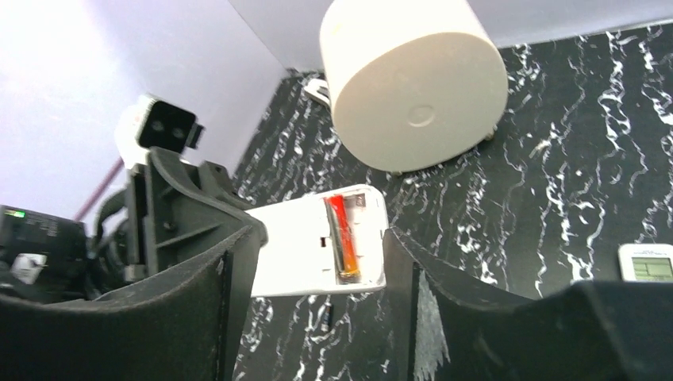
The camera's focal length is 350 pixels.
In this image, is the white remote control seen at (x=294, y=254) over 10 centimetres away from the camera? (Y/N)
Y.
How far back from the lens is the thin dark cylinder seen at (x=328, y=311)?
53.5 centimetres.
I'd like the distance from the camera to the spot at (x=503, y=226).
46.8 centimetres.
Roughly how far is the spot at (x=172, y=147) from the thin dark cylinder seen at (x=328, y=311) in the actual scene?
35.4 centimetres.
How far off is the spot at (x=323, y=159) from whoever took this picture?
70.8 centimetres.
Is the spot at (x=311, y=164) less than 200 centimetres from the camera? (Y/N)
Y.
